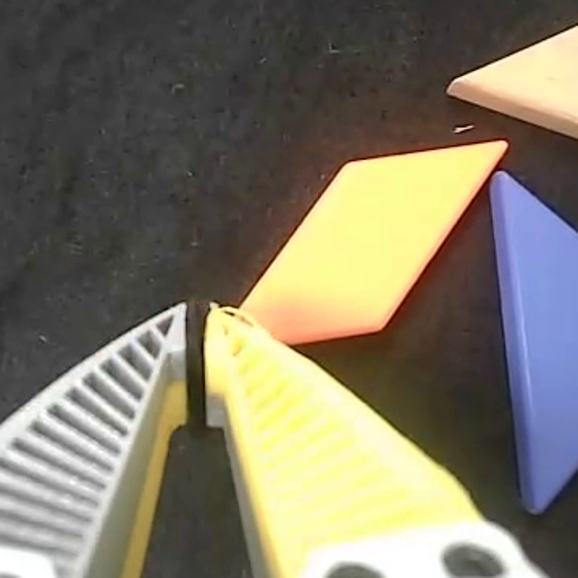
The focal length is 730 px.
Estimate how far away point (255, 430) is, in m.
0.101
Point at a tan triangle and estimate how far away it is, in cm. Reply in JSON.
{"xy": [573, 94], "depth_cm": 15.4}
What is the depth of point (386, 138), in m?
0.161
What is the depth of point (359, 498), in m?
0.086
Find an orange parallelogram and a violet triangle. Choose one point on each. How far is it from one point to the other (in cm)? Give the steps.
Orange parallelogram: pixel (370, 242), depth: about 14.6 cm
Violet triangle: pixel (565, 330), depth: about 14.2 cm
Gap across the image: about 4.0 cm
Depth gap = 14.6 - 14.2 = 0.4 cm
Straight-line distance = sqrt(gap across the image^2 + depth gap^2) = sqrt(4.0^2 + 0.4^2) = 4.0 cm
